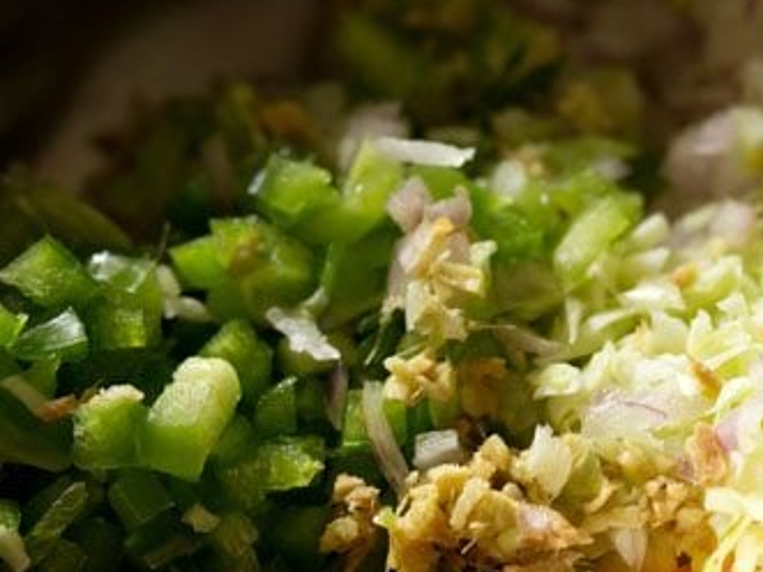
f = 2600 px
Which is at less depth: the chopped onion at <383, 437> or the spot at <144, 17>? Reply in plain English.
The chopped onion at <383, 437> is closest.
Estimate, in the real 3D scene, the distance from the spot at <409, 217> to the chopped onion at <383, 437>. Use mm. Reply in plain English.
It comes to 26 mm.
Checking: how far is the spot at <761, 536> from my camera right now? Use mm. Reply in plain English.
It's about 283 mm away.
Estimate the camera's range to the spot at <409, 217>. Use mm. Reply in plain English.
Roughly 300 mm.
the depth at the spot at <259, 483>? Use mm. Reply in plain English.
I'd estimate 286 mm.
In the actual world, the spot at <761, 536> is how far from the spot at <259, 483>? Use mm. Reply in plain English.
Somewhere around 55 mm.
